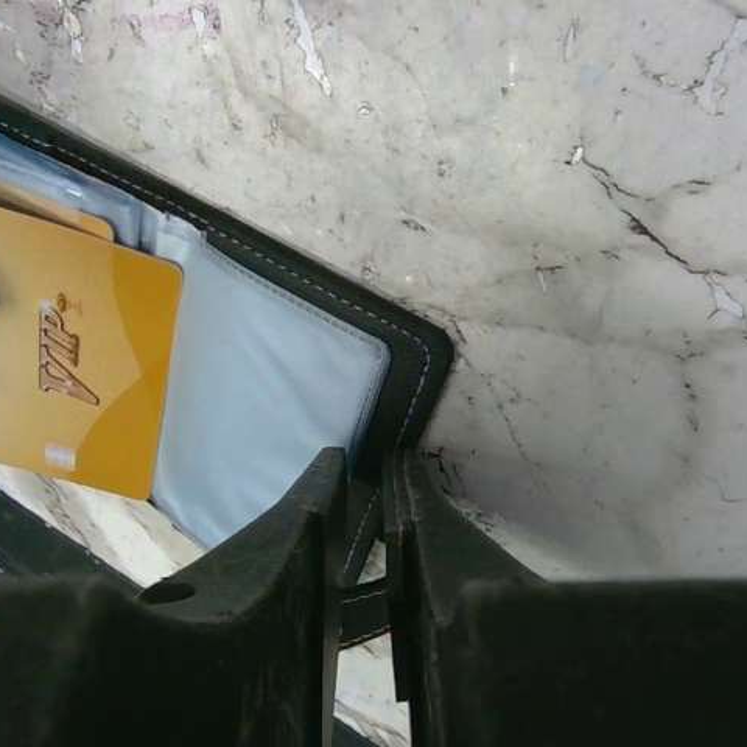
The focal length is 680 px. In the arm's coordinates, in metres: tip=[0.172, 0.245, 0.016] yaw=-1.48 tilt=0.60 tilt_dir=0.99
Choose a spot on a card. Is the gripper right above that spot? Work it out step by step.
Card: at (61, 364)
Going straight down, the gripper lands at: (379, 448)
Offset right in the image ≈ -0.081 m
Offset up in the image ≈ 0.009 m
Image right, in the arm's axes = (cos(yaw), sin(yaw)) = (cos(-1.48), sin(-1.48)) = (0.091, -0.996)
Image up, in the arm's axes = (-sin(yaw), cos(yaw)) = (0.996, 0.091)
Move = offset right * image right + offset up * image up = -0.081 * (0.091, -0.996) + 0.009 * (0.996, 0.091) = (0.002, 0.081) m
Goal = tip + move = (0.172, 0.245) + (0.002, 0.081) = (0.174, 0.326) m
Length of the move = sqrt(0.002^2 + 0.081^2) = 0.081 m
Lined up (within 0.02 m)? 0.081 >= 0.02, so no
